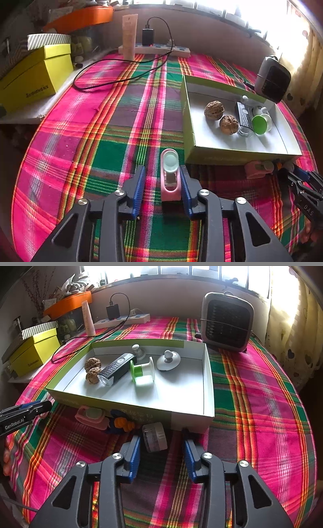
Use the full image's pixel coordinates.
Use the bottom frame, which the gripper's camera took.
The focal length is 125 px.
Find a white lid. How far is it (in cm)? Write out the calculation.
Position in the image: (154, 437)
Opposite edges: (144, 440), (165, 434)
Apparent size = √((165 - 144)² + (440 - 434)²) = 22 px
Physical size ≈ 1.9 cm
Distance = focal length × physical size / apparent size = 125 × 1.9 / 22 = 10.8 cm
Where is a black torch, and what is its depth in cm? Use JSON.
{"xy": [115, 368], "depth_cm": 16.8}
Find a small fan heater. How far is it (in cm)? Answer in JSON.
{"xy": [227, 321], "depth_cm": 19.1}
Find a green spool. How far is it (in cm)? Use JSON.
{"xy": [140, 372], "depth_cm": 16.2}
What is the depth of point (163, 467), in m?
0.108
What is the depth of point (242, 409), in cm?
14.2
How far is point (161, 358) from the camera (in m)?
0.187
